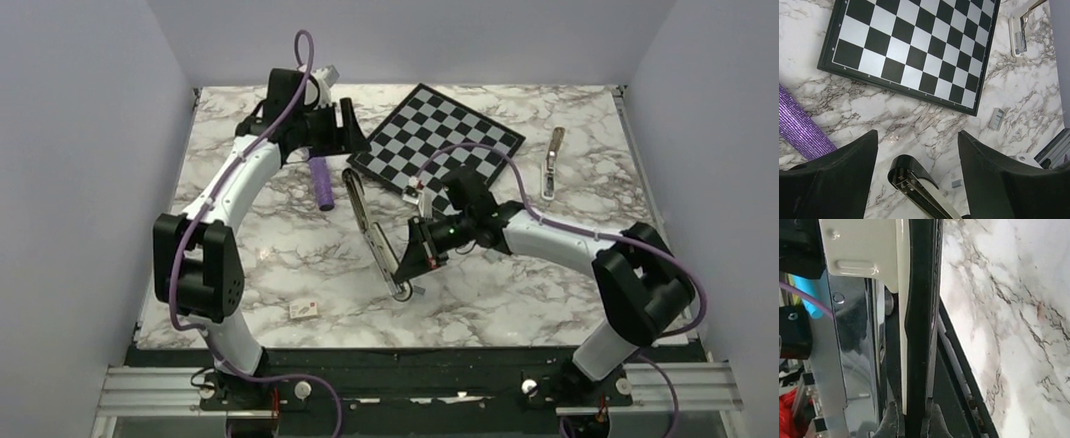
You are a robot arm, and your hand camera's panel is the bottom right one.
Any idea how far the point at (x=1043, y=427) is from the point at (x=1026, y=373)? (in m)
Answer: about 0.040 m
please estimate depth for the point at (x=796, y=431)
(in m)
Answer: about 0.920 m
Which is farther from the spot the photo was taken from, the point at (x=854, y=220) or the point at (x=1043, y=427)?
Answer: the point at (x=1043, y=427)
